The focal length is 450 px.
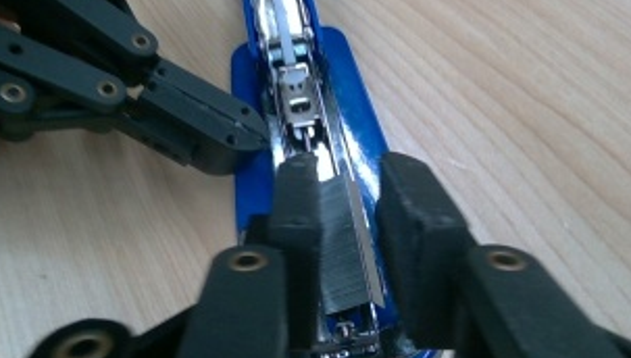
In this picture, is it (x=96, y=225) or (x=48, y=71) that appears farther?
(x=96, y=225)

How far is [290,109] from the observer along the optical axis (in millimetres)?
143

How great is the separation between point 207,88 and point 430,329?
94mm

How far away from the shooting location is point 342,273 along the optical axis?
0.11 m

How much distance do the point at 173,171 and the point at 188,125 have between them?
4.7cm

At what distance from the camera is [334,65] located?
17.3 cm

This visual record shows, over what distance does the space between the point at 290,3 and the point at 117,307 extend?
12.2cm

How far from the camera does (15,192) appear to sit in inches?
6.92

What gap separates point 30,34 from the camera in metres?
0.14

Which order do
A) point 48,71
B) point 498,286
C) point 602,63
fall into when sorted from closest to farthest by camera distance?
point 498,286 → point 48,71 → point 602,63

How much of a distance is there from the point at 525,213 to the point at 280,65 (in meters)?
0.10

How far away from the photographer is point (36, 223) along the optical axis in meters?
0.17

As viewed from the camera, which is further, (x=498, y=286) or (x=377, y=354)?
(x=377, y=354)

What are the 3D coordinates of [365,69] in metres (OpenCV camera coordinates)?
(0.021, -0.045, 0.187)

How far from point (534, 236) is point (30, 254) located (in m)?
0.17

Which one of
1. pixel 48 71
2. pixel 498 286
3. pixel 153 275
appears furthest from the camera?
pixel 153 275

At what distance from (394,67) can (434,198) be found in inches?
4.67

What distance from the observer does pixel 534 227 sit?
15.0 cm

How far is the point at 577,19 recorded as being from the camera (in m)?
0.19

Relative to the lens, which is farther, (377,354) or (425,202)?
(377,354)

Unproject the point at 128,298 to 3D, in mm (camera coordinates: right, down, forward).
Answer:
(-63, 40, 152)

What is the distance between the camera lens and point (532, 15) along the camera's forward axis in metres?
0.19

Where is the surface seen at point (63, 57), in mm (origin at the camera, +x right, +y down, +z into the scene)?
(-67, -32, 118)
